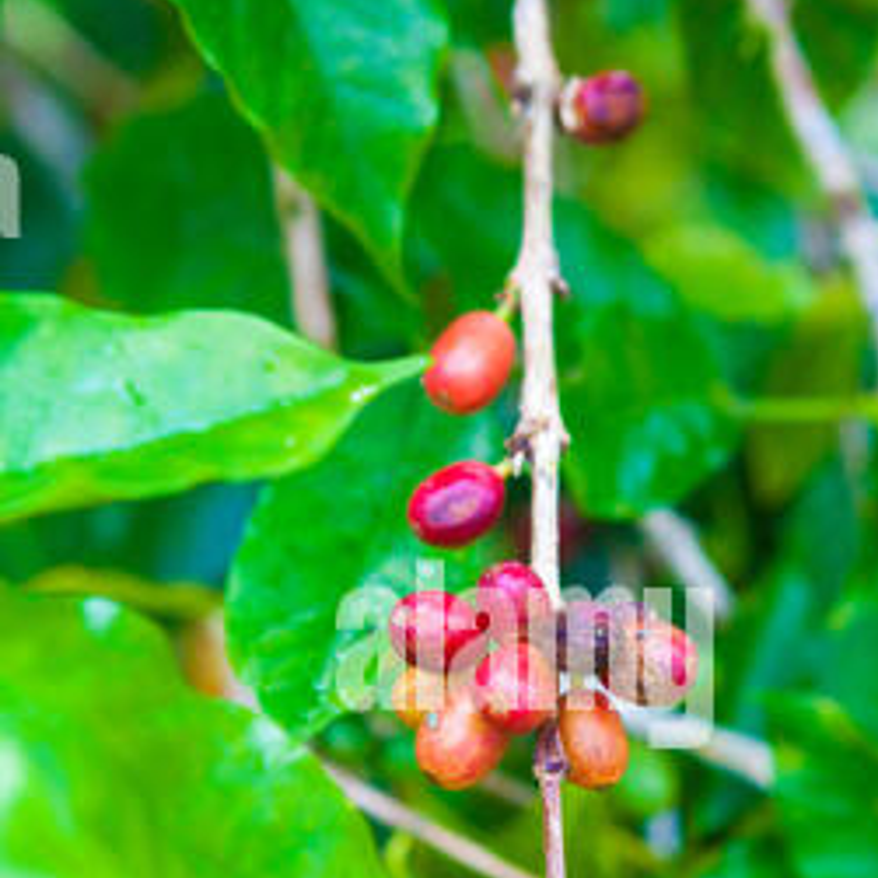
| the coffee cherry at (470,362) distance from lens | 34.1cm |
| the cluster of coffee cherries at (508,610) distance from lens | 30.3cm |
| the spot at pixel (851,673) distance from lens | 47.9cm |
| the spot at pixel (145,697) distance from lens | 31.5cm |
